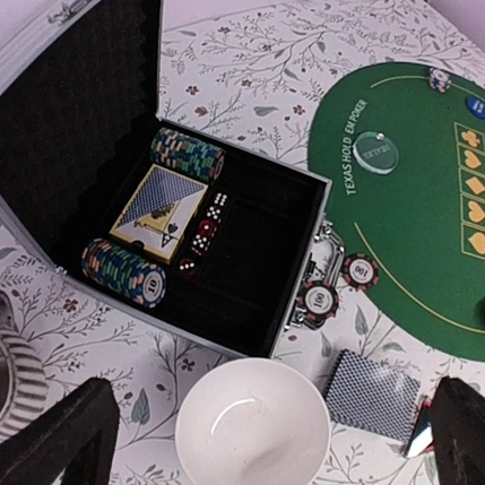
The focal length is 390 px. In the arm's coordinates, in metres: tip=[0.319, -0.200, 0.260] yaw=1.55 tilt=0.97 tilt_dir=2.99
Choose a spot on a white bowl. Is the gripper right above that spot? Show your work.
White bowl: pixel (251, 425)
Going straight down, the gripper lands at: (221, 404)
Error right in the picture: about 0.028 m
Error up in the picture: about -0.018 m
Picture right, in the arm's axes = (cos(yaw), sin(yaw)) = (cos(1.55), sin(1.55)) = (0.021, 1.000)
Picture up, in the arm's axes = (-sin(yaw), cos(yaw)) = (-1.000, 0.021)
Move = error right * picture right + error up * picture up = 0.028 * (0.021, 1.000) + (-0.018) * (-1.000, 0.021) = (0.019, 0.028) m
Target = tip + move = (0.319, -0.200) + (0.019, 0.028) = (0.338, -0.172) m
Distance to move = sqrt(0.019^2 + 0.028^2) = 0.034 m
Lined up (within 0.02 m)? 0.034 >= 0.02, so no
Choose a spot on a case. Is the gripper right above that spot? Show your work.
Case: pixel (48, 133)
Going straight down, the gripper lands at: (221, 404)
Error right in the picture: about -0.139 m
Error up in the picture: about 0.157 m
Picture right, in the arm's axes = (cos(yaw), sin(yaw)) = (cos(1.55), sin(1.55)) = (0.021, 1.000)
Picture up, in the arm's axes = (-sin(yaw), cos(yaw)) = (-1.000, 0.021)
Move = error right * picture right + error up * picture up = -0.139 * (0.021, 1.000) + 0.157 * (-1.000, 0.021) = (-0.160, -0.136) m
Target = tip + move = (0.319, -0.200) + (-0.160, -0.136) = (0.159, -0.336) m
Distance to move = sqrt((-0.160)^2 + (-0.136)^2) = 0.210 m
Lined up (within 0.02 m)? 0.210 >= 0.02, so no
